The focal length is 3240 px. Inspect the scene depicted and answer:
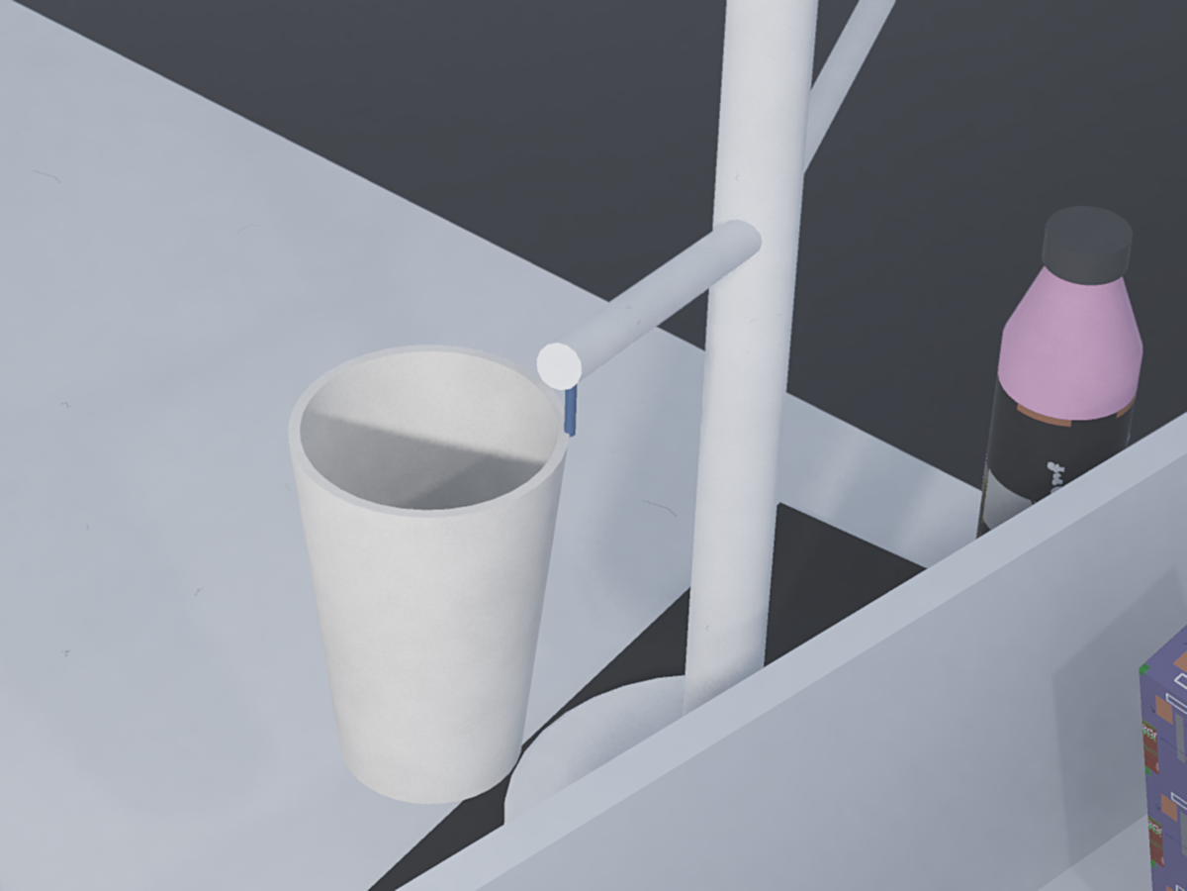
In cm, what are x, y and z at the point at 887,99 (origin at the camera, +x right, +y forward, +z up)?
(25.6, 281.5, 30.0)

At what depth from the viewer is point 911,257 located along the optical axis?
8.617 feet

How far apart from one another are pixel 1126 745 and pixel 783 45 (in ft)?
1.006

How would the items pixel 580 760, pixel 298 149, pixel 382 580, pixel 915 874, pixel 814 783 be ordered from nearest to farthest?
pixel 382 580 < pixel 814 783 < pixel 915 874 < pixel 580 760 < pixel 298 149

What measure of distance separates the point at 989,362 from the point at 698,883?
5.310ft

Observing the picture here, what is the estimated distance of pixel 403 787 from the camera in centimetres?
89.6

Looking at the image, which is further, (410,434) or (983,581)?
(983,581)

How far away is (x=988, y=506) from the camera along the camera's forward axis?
1193 millimetres

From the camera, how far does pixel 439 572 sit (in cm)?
83.5

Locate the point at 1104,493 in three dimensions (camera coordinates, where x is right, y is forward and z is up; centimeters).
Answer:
(15.7, 99.4, -1.5)

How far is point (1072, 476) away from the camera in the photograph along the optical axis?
116.3 centimetres

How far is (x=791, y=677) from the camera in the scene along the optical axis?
924mm

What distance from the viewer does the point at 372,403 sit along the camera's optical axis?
0.880m

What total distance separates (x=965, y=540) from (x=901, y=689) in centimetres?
29.3

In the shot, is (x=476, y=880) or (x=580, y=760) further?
(x=580, y=760)

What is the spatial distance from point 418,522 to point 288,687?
360mm

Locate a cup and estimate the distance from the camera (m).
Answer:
(429, 576), 0.836 m

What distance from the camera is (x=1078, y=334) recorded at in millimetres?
1132
